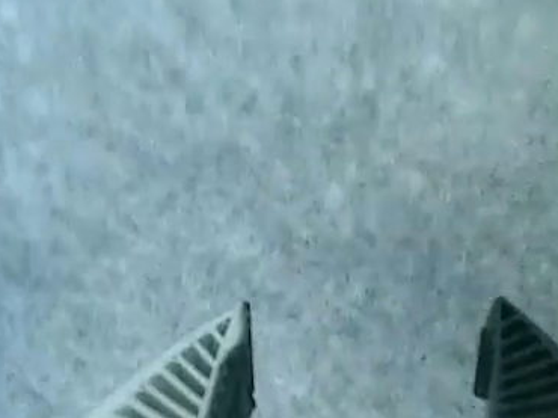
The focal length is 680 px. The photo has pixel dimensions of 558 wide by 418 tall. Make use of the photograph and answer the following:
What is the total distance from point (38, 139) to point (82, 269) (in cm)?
3.9

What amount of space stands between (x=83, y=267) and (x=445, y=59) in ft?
0.386

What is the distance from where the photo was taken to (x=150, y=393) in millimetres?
104

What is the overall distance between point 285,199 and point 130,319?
5.6cm

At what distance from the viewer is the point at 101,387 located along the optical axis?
0.199m

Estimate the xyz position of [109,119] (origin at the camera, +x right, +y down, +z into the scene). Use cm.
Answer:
(-4.8, -2.5, 19.7)

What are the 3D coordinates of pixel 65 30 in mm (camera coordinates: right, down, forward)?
(-59, -49, 198)

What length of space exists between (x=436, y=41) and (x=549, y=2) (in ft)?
0.106

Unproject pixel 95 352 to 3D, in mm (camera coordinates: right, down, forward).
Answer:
(-52, 41, 198)

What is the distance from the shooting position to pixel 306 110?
0.192 metres

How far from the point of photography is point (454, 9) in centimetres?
18.8

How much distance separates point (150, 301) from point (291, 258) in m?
0.042

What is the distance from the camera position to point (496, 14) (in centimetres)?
18.7

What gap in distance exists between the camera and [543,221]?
186mm

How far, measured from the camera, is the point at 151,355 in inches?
7.77

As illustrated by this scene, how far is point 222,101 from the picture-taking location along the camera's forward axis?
194 millimetres

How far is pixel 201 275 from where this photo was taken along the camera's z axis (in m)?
0.195
